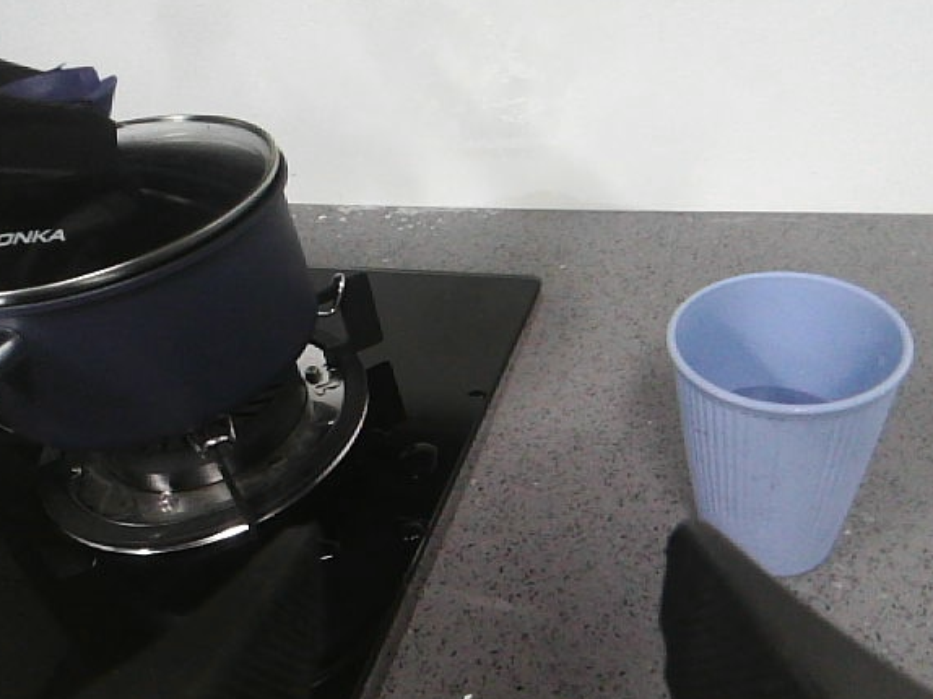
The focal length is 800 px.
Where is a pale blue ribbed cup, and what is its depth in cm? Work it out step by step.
Pixel: (789, 415)
Endpoints: (673, 370), (873, 454)
Size in pixels = √((873 − 673)² + (454 − 370)²) = 217 px
Physical size ≈ 7.8 cm
Depth = focal length × physical size / size in pixels = 800 × 7.8 / 217 = 28.8 cm
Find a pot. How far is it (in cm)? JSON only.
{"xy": [130, 325], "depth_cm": 31.2}
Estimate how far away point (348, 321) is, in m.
0.455
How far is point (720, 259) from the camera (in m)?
0.524
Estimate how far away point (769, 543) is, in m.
0.316
